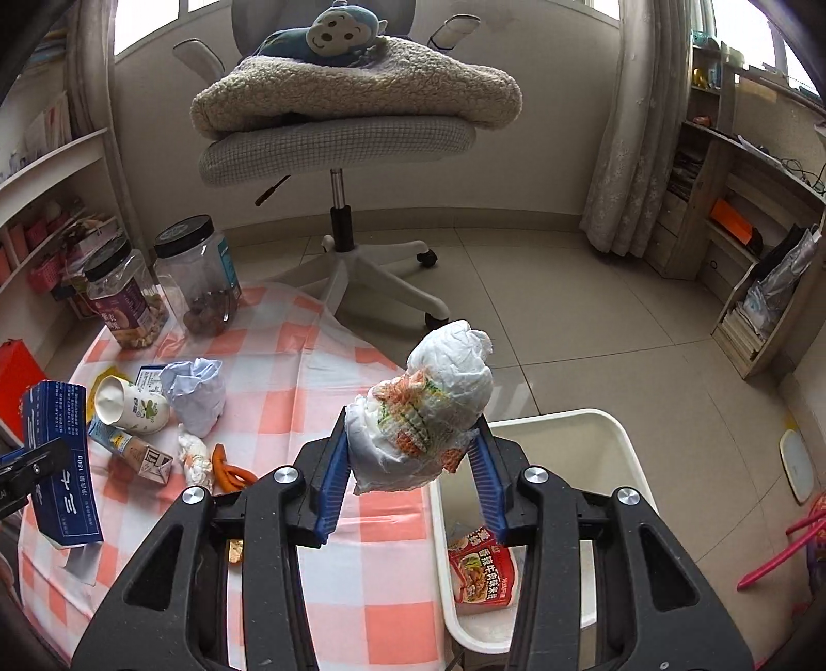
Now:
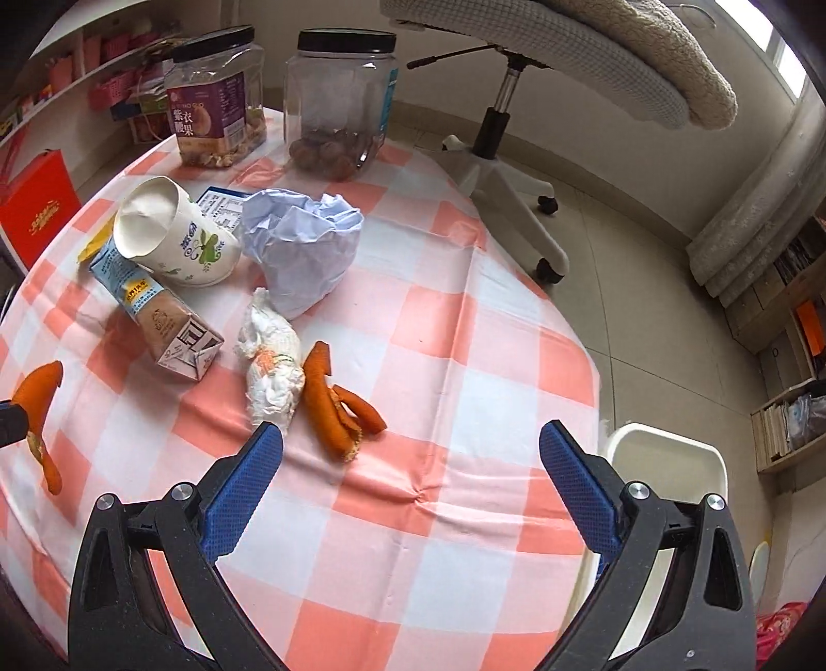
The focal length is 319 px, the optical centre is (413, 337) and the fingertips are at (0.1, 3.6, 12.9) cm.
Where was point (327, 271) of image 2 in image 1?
[207, 405]
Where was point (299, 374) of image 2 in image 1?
[207, 463]
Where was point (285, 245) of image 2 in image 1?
[180, 398]
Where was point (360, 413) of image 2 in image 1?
[241, 476]
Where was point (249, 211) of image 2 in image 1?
[164, 380]
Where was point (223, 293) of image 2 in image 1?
[167, 432]
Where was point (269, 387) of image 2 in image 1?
[192, 472]
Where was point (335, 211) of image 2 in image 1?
[201, 368]
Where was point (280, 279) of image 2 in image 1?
[185, 417]
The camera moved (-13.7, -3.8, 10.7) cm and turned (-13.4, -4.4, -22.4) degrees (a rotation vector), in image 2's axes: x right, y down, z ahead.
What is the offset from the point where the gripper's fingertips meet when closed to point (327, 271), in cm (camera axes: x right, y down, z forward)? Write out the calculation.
Same point in image 1: (207, 405)
Lens distortion: too large to triangulate
Depth: about 18.4 cm
Right of the camera: about -5.2 cm
Down from the camera: about -3.9 cm
Offset = (right, down, depth) - fingertips = (-5.2, -3.9, 18.4) - (0.1, 3.6, 12.9) = (-5.3, -7.5, 5.5) cm
If I closed now, would that point be between the fingertips? no
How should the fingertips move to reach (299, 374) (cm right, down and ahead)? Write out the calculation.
Same point in image 1: (207, 463)
Lens distortion: too large to triangulate
Depth: about 16.2 cm
Right of the camera: about -6.1 cm
Down from the camera: about 2.0 cm
Offset = (right, down, depth) - fingertips = (-6.1, 2.0, 16.2) - (0.1, 3.6, 12.9) = (-6.2, -1.6, 3.3) cm
If I closed now, would that point be between the fingertips? no
